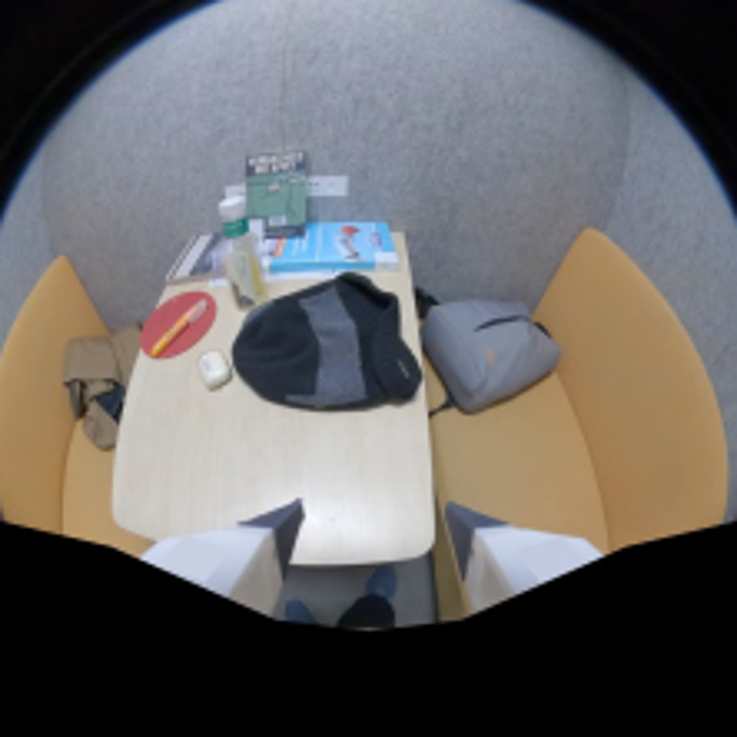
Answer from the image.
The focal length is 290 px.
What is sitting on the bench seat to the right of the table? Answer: It is a grey bag that looks like a backpack.
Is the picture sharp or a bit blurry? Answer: A bit blurry
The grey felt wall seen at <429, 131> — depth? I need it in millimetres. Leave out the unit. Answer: 460
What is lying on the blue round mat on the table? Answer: The mat is red; an orange pen-like item is on it
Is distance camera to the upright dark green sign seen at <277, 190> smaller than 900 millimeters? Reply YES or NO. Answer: YES
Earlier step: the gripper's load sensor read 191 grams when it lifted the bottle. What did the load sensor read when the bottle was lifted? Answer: The load sensor read 191 grams.
